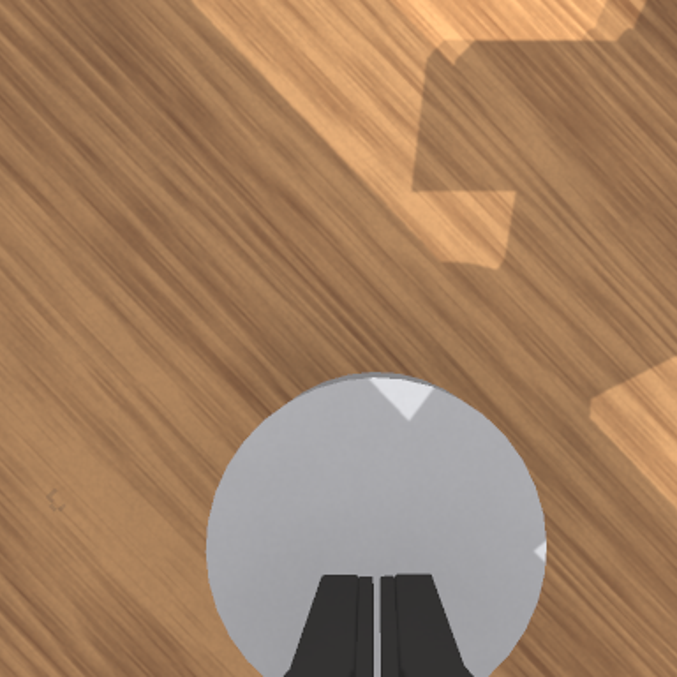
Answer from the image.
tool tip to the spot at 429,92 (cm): 8.4
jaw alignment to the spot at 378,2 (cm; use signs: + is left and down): -0.1, -7.8
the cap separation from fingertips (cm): 1.8
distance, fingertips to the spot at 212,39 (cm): 9.5
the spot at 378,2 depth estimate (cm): 12.6
